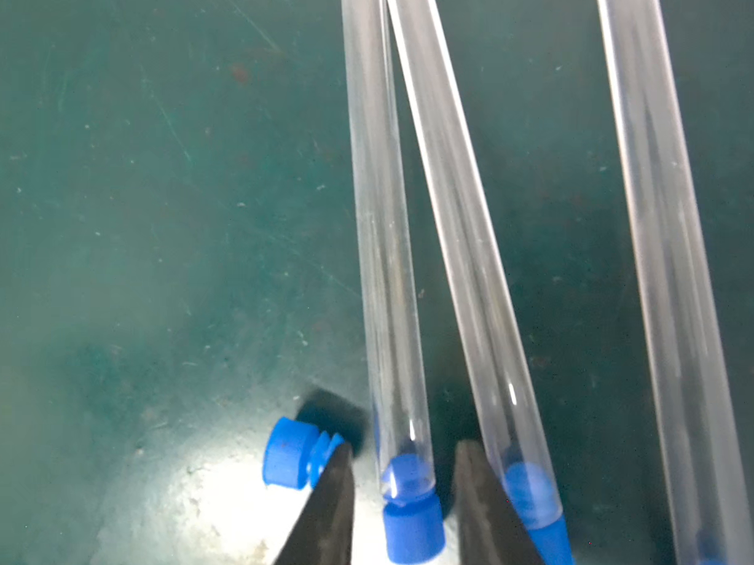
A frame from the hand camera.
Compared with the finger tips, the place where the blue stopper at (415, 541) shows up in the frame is lower.
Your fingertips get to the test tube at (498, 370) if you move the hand 1.0 inches to the right, 0.3 inches up and 0.9 inches forward.
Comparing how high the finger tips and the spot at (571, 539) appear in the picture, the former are higher.
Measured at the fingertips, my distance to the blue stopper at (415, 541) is 0.9 inches.
